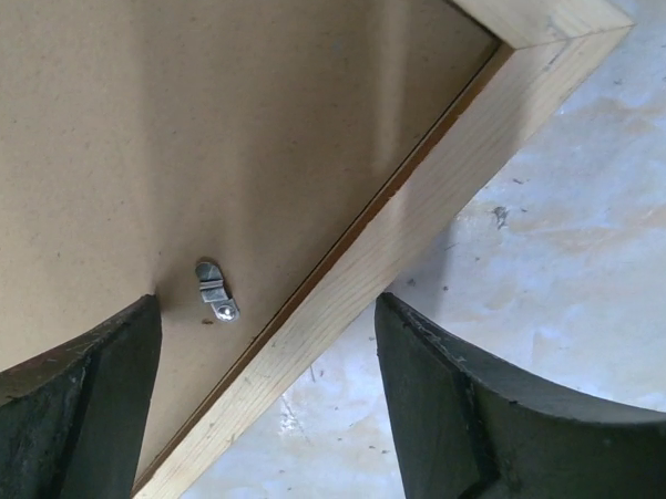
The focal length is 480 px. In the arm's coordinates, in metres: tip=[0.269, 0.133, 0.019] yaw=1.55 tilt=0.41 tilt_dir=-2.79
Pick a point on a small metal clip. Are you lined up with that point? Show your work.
Small metal clip: pixel (216, 297)
Spot straight below the gripper: (270, 295)
Offset right in the picture ≈ -0.017 m
Offset up in the picture ≈ -0.001 m
Picture right, in the arm's axes = (cos(yaw), sin(yaw)) = (cos(1.55), sin(1.55)) = (0.021, 1.000)
Picture up, in the arm's axes = (-sin(yaw), cos(yaw)) = (-1.000, 0.021)
Move = offset right · picture right + offset up · picture up = -0.017 · (0.021, 1.000) + (-0.001) · (-1.000, 0.021) = (0.001, -0.017) m
Goal = tip + move = (0.269, 0.133) + (0.001, -0.017) = (0.270, 0.116) m
Length of the move = √(0.001² + (-0.017)²) = 0.017 m
Lined up (within 0.02 m)? 0.017 < 0.02, so yes
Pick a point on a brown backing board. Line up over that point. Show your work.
Brown backing board: pixel (89, 127)
Spot straight below the gripper: (270, 295)
Offset right in the picture ≈ -0.050 m
Offset up in the picture ≈ 0.052 m
Picture right, in the arm's axes = (cos(yaw), sin(yaw)) = (cos(1.55), sin(1.55)) = (0.021, 1.000)
Picture up, in the arm's axes = (-sin(yaw), cos(yaw)) = (-1.000, 0.021)
Move = offset right · picture right + offset up · picture up = -0.050 · (0.021, 1.000) + 0.052 · (-1.000, 0.021) = (-0.053, -0.049) m
Goal = tip + move = (0.269, 0.133) + (-0.053, -0.049) = (0.216, 0.084) m
Length of the move = √((-0.053)² + (-0.049)²) = 0.072 m
Already lined up (within 0.02 m)? 0.072 ≥ 0.02, so no
